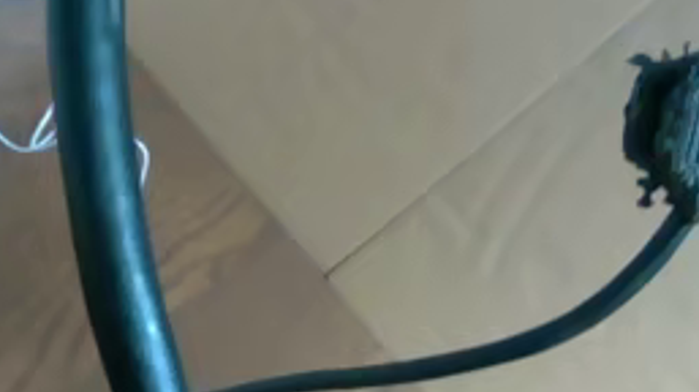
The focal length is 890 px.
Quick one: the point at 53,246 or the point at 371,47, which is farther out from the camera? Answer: the point at 371,47
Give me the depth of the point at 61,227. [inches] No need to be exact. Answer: about 27 in
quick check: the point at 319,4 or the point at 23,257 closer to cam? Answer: the point at 23,257
